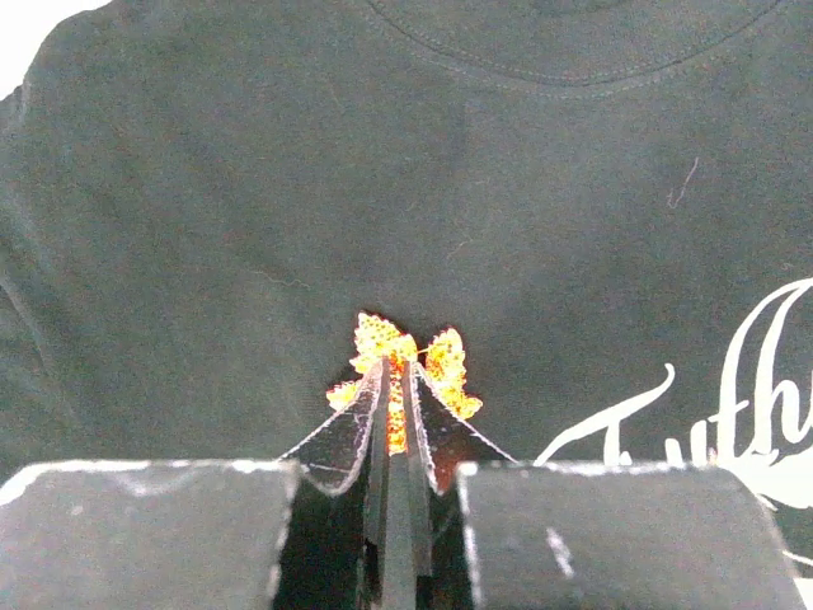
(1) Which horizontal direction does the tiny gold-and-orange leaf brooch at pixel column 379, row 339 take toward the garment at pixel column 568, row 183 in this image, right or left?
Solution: right
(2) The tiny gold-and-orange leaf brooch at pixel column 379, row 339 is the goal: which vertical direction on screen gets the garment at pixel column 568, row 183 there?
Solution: down
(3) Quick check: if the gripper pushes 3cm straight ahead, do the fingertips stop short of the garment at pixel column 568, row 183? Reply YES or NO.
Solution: YES
